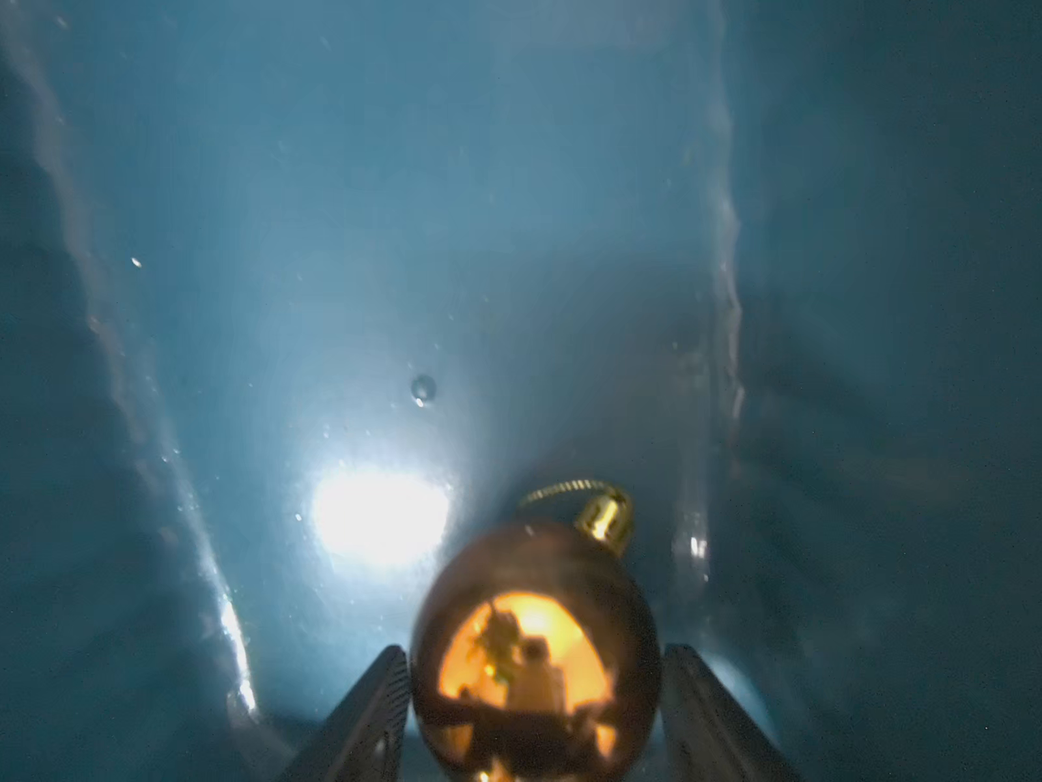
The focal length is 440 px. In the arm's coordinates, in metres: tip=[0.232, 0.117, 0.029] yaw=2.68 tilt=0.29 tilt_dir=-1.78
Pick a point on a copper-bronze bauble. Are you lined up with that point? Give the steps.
Copper-bronze bauble: at (535, 575)
Spot straight below the gripper: (535, 665)
Gap right in the picture ~ 0.000 m
Gap up in the picture ~ 0.022 m
Picture right, in the arm's axes = (cos(yaw), sin(yaw)) = (cos(2.68), sin(2.68)) = (-0.895, 0.445)
Picture up, in the arm's axes = (-sin(yaw), cos(yaw)) = (-0.445, -0.895)
Move = gap right * picture right + gap up * picture up = 0.000 * (-0.895, 0.445) + 0.022 * (-0.445, -0.895) = (-0.010, -0.020) m
Goal = tip + move = (0.232, 0.117) + (-0.010, -0.020) = (0.222, 0.097) m
Distance to move = sqrt((-0.010)**2 + (-0.020)**2) = 0.022 m
Lined up (within 0.02 m)? 0.022 >= 0.02, so no
